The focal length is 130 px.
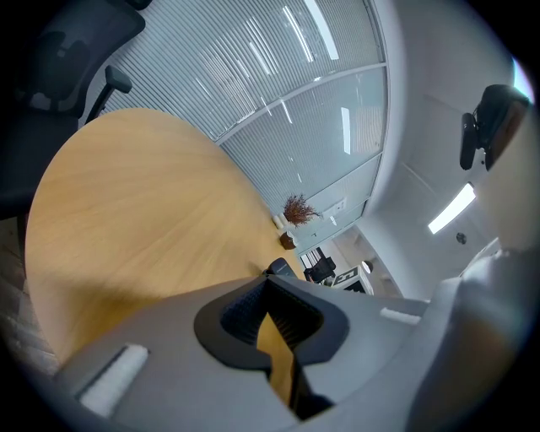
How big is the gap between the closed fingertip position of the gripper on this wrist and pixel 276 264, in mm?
167

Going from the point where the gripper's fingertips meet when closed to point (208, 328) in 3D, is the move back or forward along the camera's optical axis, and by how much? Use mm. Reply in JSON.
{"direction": "back", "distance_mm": 67}

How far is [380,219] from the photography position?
8.525 feet

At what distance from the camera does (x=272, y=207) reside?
54.89 inches

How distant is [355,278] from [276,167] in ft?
3.31

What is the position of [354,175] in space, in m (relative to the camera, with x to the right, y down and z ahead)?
(1.141, -0.530, 1.446)

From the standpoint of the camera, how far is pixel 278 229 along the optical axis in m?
0.79

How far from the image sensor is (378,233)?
99.25 inches

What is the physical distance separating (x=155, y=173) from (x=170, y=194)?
42mm

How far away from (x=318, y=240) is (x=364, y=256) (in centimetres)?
227.7

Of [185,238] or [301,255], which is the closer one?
[185,238]

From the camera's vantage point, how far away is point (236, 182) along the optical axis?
540 millimetres

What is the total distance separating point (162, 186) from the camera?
15.7 cm

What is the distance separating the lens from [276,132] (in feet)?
2.68

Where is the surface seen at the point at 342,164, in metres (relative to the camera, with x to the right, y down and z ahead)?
(0.841, -0.565, 1.253)

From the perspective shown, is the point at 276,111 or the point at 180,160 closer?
the point at 180,160

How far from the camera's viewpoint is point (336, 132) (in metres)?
0.93

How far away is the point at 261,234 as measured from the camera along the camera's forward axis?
457 mm

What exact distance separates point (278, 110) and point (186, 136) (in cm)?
67.4

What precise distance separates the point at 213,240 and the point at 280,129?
0.91m

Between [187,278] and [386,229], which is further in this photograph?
[386,229]

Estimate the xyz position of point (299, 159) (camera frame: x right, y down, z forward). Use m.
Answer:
(0.281, -0.493, 1.044)

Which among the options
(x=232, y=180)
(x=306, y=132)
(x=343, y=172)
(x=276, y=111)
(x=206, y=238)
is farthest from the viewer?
(x=343, y=172)

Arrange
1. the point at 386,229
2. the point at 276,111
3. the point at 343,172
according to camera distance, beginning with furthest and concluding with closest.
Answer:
the point at 386,229
the point at 343,172
the point at 276,111

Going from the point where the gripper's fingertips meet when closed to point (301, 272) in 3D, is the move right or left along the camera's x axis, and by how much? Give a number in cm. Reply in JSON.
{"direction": "right", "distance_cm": 18.9}

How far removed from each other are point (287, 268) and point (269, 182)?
96.3 centimetres

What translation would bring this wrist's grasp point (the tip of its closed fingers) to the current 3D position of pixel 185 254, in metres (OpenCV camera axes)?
(-0.111, -0.005, 0.030)
